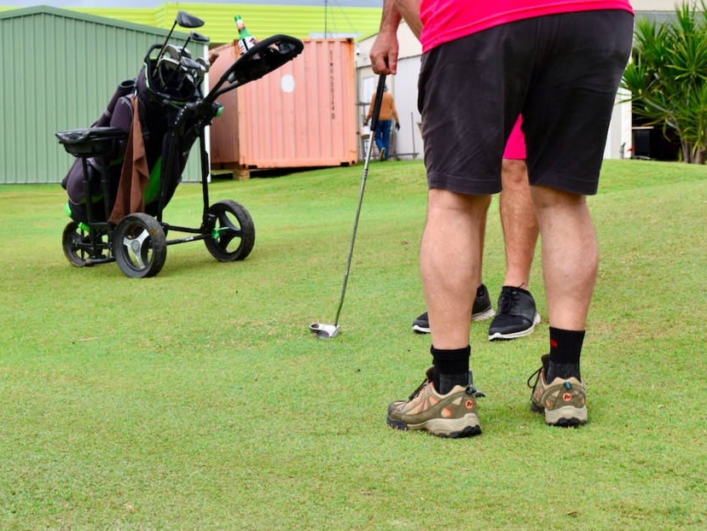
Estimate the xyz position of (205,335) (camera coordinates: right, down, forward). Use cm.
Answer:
(-65, 30, 833)

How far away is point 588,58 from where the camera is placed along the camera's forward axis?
521cm

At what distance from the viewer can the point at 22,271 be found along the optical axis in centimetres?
1297

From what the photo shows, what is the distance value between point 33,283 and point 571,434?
7.15 m

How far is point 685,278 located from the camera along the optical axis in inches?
358

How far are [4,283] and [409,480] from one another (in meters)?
7.67

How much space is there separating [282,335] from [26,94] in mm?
29951

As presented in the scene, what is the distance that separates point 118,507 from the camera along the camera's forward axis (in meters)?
4.10

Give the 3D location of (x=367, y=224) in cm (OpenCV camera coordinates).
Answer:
(12, -36, 1680)

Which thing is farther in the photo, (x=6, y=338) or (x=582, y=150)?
(x=6, y=338)

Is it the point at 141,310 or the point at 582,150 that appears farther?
the point at 141,310

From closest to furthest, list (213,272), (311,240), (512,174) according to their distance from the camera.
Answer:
1. (512,174)
2. (213,272)
3. (311,240)

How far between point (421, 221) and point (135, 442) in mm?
11356

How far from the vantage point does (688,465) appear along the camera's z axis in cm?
449

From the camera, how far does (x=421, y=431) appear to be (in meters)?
5.25

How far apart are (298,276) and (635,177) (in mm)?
12007

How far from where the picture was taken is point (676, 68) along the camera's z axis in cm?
2968

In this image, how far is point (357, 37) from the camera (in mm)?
62472

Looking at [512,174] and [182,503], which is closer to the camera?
[182,503]

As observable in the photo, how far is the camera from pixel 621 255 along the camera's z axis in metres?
10.5

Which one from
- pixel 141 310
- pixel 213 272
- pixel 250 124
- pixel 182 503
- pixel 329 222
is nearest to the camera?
pixel 182 503

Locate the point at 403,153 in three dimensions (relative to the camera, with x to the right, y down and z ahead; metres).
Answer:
(1.19, -2.65, 44.85)

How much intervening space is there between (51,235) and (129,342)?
11023 millimetres
